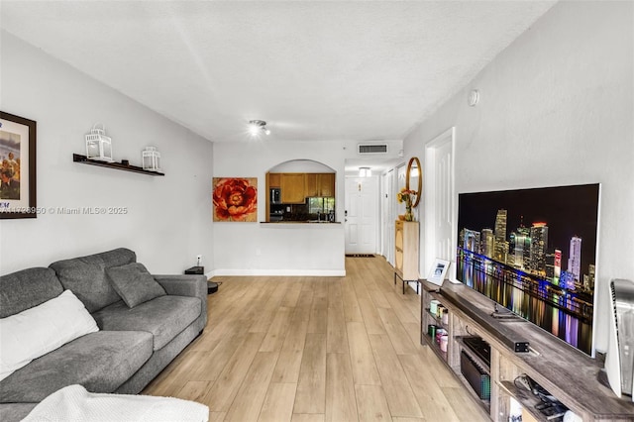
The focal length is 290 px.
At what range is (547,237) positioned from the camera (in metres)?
1.58

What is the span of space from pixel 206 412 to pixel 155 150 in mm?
3132

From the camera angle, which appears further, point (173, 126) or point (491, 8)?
point (173, 126)

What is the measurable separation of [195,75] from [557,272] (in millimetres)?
3046

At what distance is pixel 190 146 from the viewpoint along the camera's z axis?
184 inches

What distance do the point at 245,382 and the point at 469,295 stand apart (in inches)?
74.7

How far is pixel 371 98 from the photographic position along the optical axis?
10.6 ft

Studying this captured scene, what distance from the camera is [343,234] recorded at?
5.48m

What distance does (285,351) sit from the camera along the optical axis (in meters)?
2.72

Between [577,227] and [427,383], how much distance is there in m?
1.53

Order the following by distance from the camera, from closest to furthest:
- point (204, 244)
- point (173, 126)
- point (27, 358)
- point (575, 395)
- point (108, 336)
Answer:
point (575, 395)
point (27, 358)
point (108, 336)
point (173, 126)
point (204, 244)

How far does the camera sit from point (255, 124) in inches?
163

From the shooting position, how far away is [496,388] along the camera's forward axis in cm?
170

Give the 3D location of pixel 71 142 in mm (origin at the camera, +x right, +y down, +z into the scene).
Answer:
(-2134, -599, 2551)

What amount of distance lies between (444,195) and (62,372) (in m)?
3.61

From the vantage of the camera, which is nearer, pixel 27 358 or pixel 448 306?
pixel 27 358

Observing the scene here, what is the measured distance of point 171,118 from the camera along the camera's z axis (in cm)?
402

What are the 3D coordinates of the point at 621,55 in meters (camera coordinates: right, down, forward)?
(1.38, -0.70, 1.33)

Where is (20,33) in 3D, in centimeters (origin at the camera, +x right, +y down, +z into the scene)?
(-207, -124, 204)

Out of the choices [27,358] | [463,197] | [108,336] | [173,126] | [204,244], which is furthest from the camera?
[204,244]

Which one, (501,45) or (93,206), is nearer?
(501,45)

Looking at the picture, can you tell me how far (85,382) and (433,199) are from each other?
3749 millimetres

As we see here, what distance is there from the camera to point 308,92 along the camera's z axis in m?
3.06
